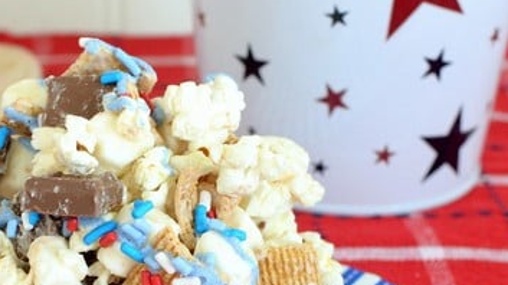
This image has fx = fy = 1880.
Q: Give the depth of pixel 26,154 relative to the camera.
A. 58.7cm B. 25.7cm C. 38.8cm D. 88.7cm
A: A
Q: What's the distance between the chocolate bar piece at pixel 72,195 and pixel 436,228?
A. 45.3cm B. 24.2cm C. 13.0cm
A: B
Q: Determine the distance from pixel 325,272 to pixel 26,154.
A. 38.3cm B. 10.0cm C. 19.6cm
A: B
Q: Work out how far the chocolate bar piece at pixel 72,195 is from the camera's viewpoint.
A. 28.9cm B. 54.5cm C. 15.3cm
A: B
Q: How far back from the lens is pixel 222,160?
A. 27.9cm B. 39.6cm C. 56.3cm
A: C
